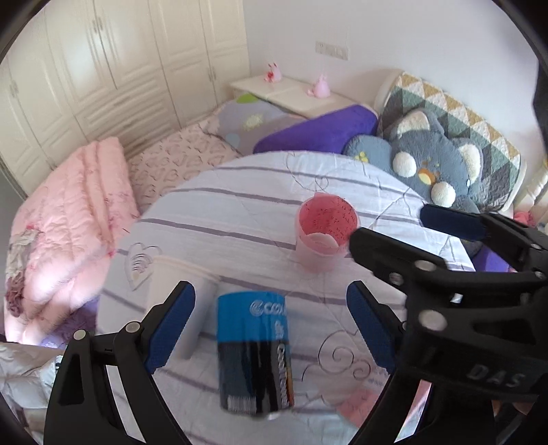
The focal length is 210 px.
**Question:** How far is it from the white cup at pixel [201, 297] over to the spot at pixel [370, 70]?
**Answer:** 49.9 inches

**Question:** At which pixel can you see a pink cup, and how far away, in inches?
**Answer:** [325, 236], 8.7 inches

